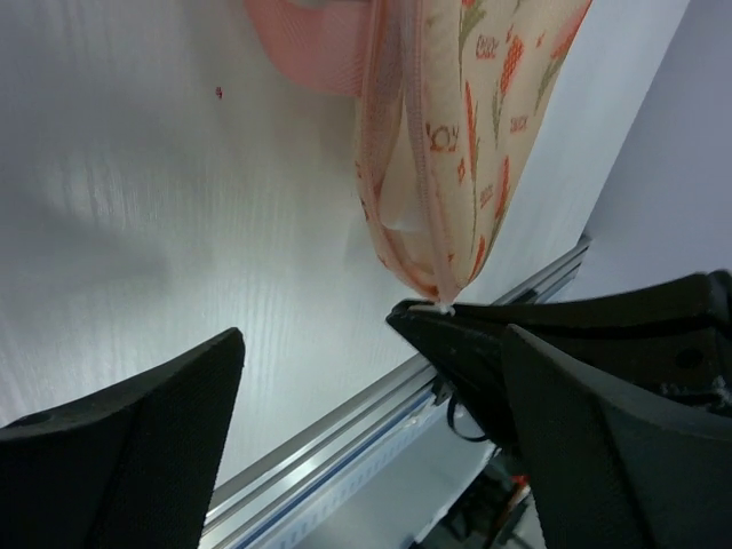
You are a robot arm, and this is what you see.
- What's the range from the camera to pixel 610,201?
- 0.654 metres
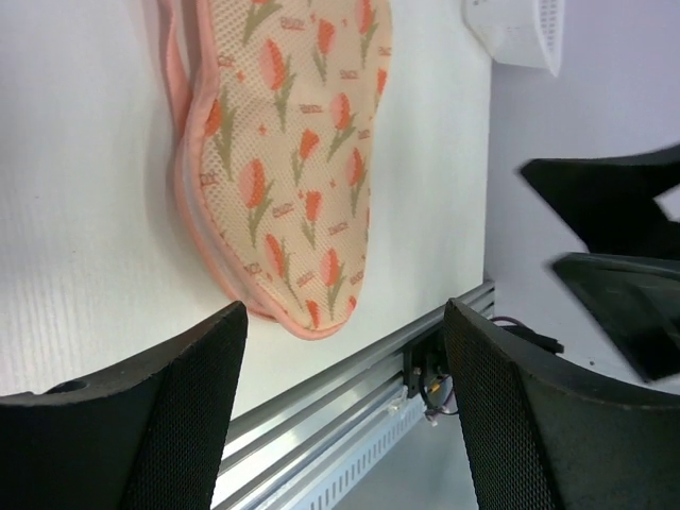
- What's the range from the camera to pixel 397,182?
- 0.462 metres
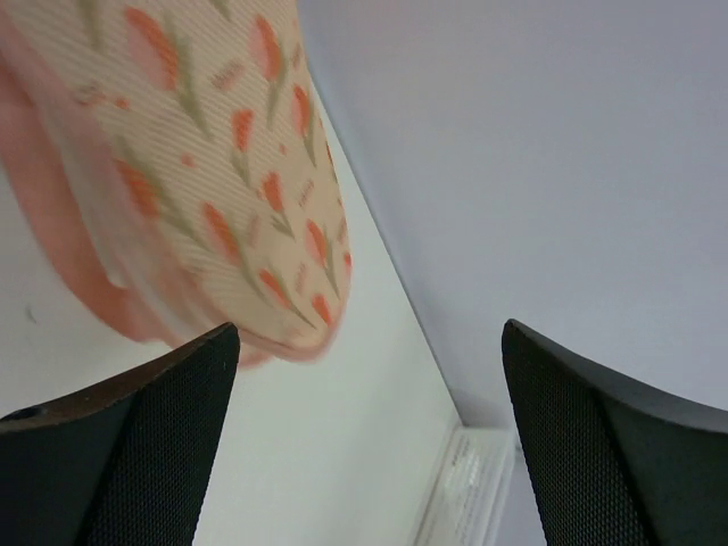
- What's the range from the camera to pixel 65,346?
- 0.199 metres
